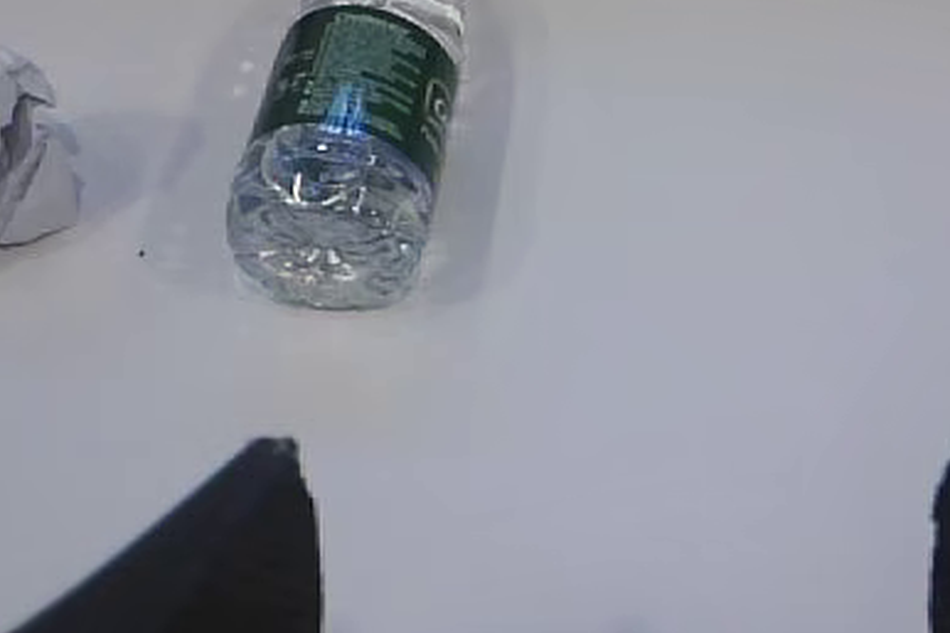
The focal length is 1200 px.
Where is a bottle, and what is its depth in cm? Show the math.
Pixel: (340, 168)
Endpoints: (271, 71), (452, 110)
Apparent size = sqrt((452 - 271)^2 + (110 - 71)^2) = 185 px
Real size: about 5.7 cm
Distance = focal length * real size / apparent size = 1200 * 5.7 / 185 = 37.0 cm
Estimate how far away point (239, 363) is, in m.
0.37
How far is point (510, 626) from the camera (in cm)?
32.7
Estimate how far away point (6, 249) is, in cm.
39.6
